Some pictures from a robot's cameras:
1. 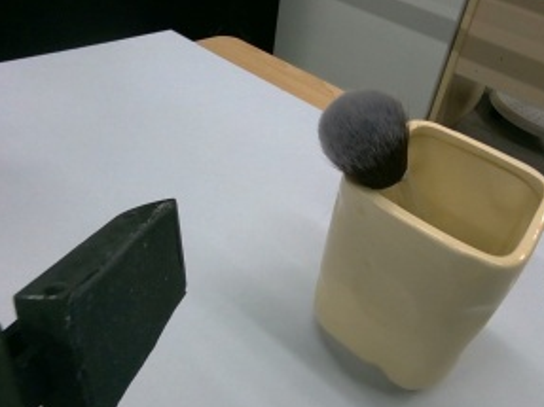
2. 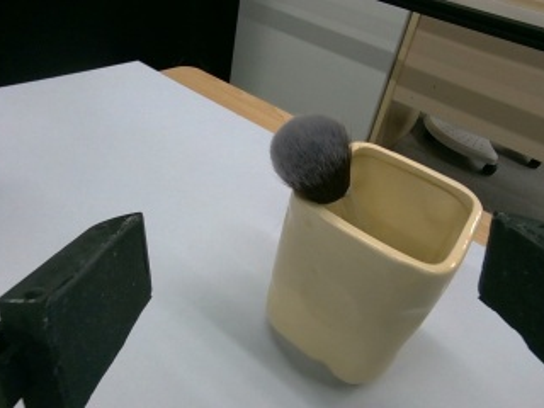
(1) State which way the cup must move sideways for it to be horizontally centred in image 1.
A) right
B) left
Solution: B
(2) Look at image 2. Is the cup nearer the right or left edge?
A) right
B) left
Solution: A
